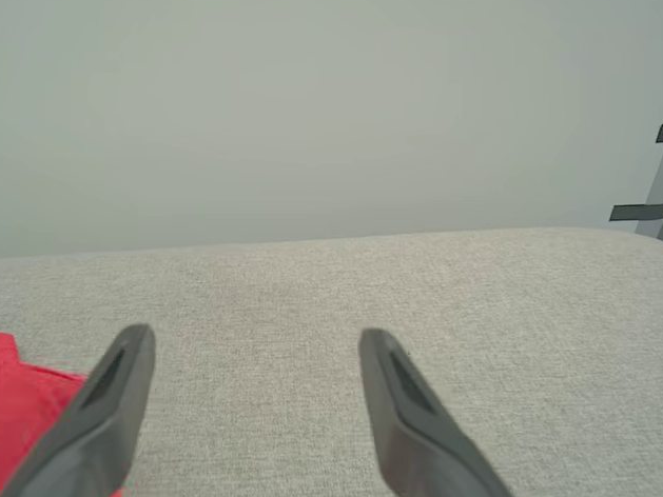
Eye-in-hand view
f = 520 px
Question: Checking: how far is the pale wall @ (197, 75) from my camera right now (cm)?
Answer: 54.3

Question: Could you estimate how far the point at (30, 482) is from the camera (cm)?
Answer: 6.3

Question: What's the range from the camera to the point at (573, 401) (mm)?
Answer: 265

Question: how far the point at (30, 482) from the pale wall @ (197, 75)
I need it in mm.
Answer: 535

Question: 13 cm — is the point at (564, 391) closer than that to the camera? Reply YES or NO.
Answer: NO.

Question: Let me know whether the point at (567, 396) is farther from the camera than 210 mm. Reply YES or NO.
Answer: YES.

